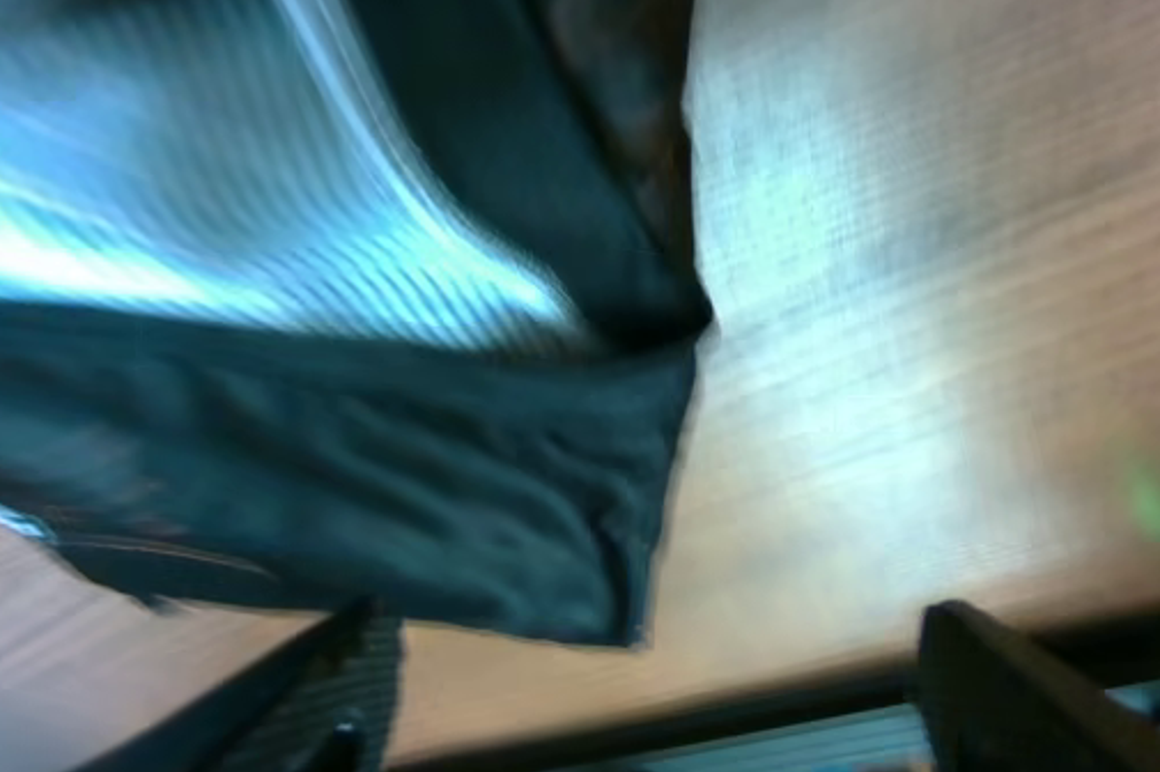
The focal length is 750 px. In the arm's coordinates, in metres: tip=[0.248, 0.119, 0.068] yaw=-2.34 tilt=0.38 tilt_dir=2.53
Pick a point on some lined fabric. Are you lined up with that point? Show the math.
Lined fabric: at (161, 184)
Spot straight below the gripper: (634, 267)
Offset right in the image ~ -0.081 m
Offset up in the image ~ 0.022 m
Image right, in the arm's axes = (cos(yaw), sin(yaw)) = (cos(-2.34), sin(-2.34)) = (-0.696, -0.718)
Image up, in the arm's axes = (-sin(yaw), cos(yaw)) = (0.718, -0.696)
Move = offset right * image right + offset up * image up = -0.081 * (-0.696, -0.718) + 0.022 * (0.718, -0.696) = (0.072, 0.043) m
Goal = tip + move = (0.248, 0.119) + (0.072, 0.043) = (0.320, 0.162) m
Distance to move = sqrt(0.072**2 + 0.043**2) = 0.084 m
Lined up (within 0.02 m)? 0.084 >= 0.02, so no
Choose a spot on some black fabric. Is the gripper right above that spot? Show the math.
Black fabric: at (237, 467)
Spot straight below the gripper: (634, 267)
Offset right in the image ~ -0.100 m
Offset up in the image ~ -0.058 m
Image right, in the arm's axes = (cos(yaw), sin(yaw)) = (cos(-2.34), sin(-2.34)) = (-0.696, -0.718)
Image up, in the arm's axes = (-sin(yaw), cos(yaw)) = (0.718, -0.696)
Move = offset right * image right + offset up * image up = -0.100 * (-0.696, -0.718) + (-0.058) * (0.718, -0.696) = (0.028, 0.112) m
Goal = tip + move = (0.248, 0.119) + (0.028, 0.112) = (0.276, 0.231) m
Distance to move = sqrt(0.028**2 + 0.112**2) = 0.115 m
Lined up (within 0.02 m)? 0.115 >= 0.02, so no
